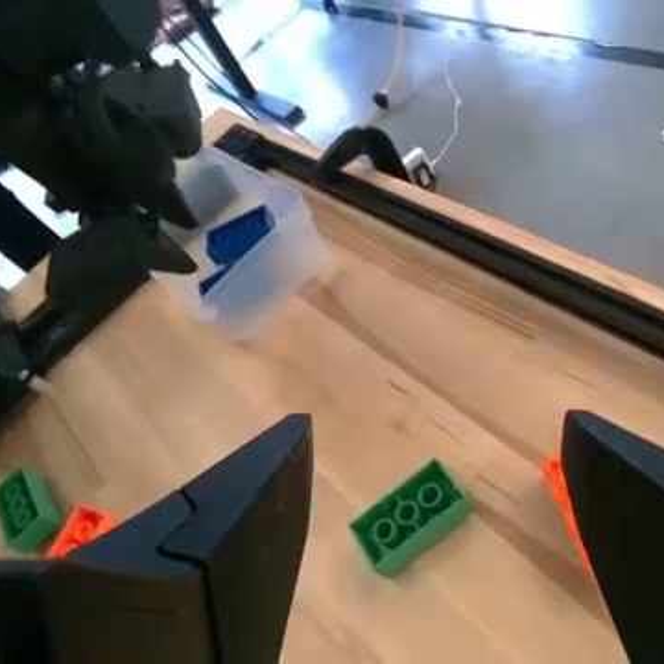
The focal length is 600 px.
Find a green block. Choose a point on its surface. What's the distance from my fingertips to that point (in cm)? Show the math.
Where the fingertips would meet: at (445, 434), depth ~ 10.9 cm
Green block: at (419, 513), depth ~ 33.5 cm
Forward = object depth - fingertip depth = 33.5 - 10.9 = 22.6 cm
Right of the fingertips ~ 0.7 cm
Down from the fingertips ~ 8.3 cm
Total distance = sqrt(forward**2 + right**2 + down**2) = sqrt(22.6**2 + 0.7**2 + 8.3**2) = 24.1 cm
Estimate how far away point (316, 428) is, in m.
0.418
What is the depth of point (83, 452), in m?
0.490
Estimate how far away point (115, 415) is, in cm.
50.1
